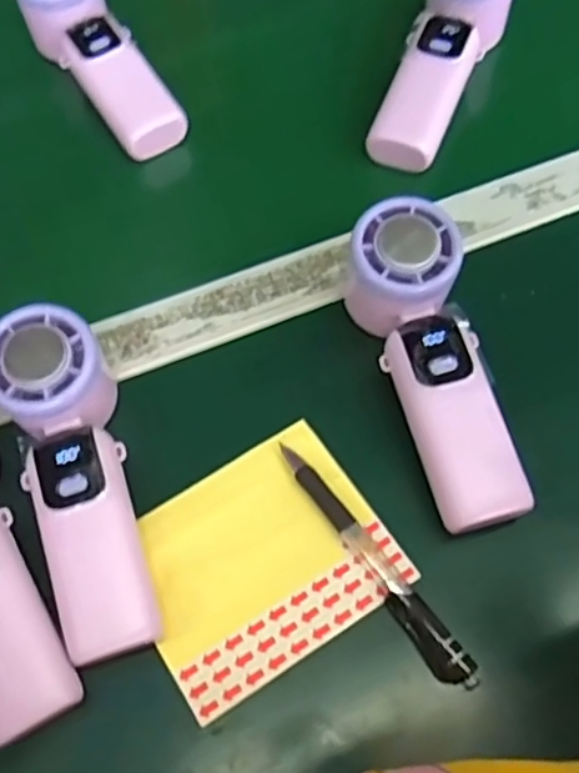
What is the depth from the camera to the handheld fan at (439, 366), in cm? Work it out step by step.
Opposite edges: (383, 200), (475, 531)
Real size parallel to the image plane ≈ 17.4 cm
Size in pixels = √((475 − 383)² + (531 − 200)²) = 344 px
Focal length ≈ 730 px
Distance = focal length × real size ÷ size in pixels = 730 × 17.4 ÷ 344 = 36.9 cm
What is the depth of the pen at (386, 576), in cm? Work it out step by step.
Opposite edges: (280, 449), (474, 687)
Real size parallel to the image plane ≈ 14.5 cm
Size in pixels = √((474 − 280)² + (687 − 449)²) = 307 px
Distance = focal length × real size ÷ size in pixels = 730 × 14.5 ÷ 307 = 34.5 cm
